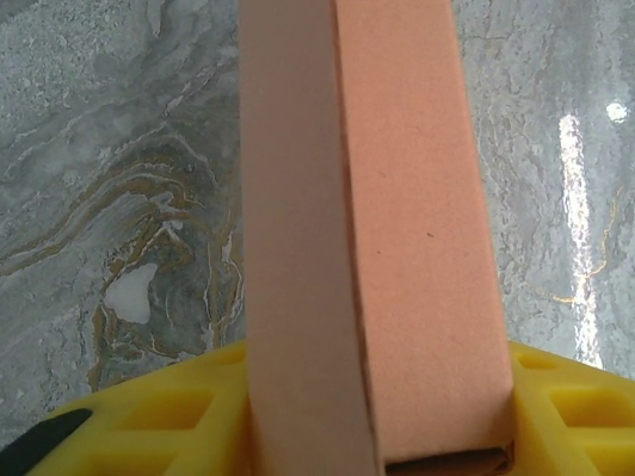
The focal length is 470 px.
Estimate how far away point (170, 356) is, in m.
0.17
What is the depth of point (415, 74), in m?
0.08
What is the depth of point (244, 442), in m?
0.07
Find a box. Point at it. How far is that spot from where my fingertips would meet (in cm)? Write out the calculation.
Where the fingertips would meet: pixel (382, 366), depth ≈ 9.3 cm
Box: pixel (378, 362), depth ≈ 6.2 cm
Forward = object depth - fingertip depth = 6.2 - 9.3 = -3.1 cm
Right of the fingertips ≈ -0.1 cm
Down from the fingertips ≈ -1.2 cm
Straight-line distance = √(forward² + right² + down²) = √((-3.1)² + (-0.1)² + (-1.2)²) = 3.3 cm
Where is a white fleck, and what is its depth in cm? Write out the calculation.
Pixel: (127, 297)
Opposite edges: (124, 320), (132, 271)
Apparent size = √((132 - 124)² + (320 - 271)²) = 50 px
Real size ≈ 1.7 cm
Distance from the camera = focal length × real size / apparent size = 470 × 1.7 / 50 = 16.0 cm
